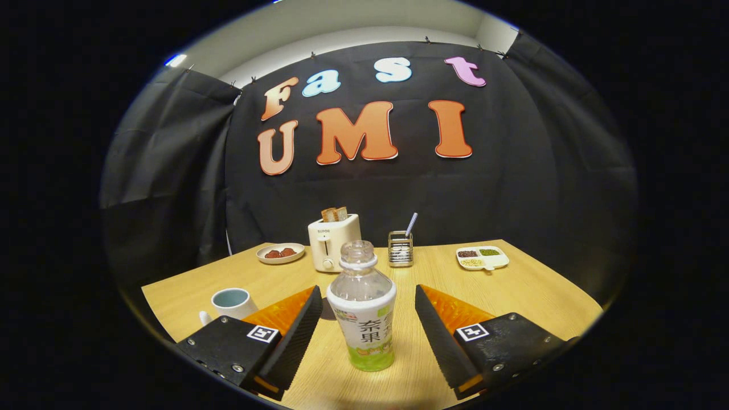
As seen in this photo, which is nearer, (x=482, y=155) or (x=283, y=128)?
(x=482, y=155)

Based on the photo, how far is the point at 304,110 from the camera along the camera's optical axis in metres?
0.75

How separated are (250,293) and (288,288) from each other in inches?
4.14

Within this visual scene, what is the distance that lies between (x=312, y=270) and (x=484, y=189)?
67.7cm

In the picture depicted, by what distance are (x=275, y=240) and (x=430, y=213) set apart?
766mm

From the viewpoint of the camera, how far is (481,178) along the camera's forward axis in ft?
1.98

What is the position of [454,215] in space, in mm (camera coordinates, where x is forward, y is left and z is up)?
(648, -320, -14)

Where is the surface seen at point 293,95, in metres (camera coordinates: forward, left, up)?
(0.784, 0.423, 0.751)

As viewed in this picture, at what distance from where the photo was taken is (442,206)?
2.146ft

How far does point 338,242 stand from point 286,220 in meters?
0.48

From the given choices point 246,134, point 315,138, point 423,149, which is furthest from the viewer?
point 246,134

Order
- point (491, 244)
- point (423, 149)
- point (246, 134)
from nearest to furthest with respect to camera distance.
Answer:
point (491, 244) → point (423, 149) → point (246, 134)

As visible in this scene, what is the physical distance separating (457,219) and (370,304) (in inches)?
24.31

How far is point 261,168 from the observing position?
34.12 inches

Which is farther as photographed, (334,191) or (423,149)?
(334,191)

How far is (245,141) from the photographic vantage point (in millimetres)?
899

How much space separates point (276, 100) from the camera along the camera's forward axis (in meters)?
0.82

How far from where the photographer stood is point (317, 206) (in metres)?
0.78

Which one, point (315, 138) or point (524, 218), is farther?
point (315, 138)

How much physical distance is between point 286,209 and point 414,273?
0.67 metres

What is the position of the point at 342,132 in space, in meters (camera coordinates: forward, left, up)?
(0.697, 0.111, 0.375)

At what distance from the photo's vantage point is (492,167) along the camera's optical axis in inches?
23.01

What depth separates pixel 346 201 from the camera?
734mm
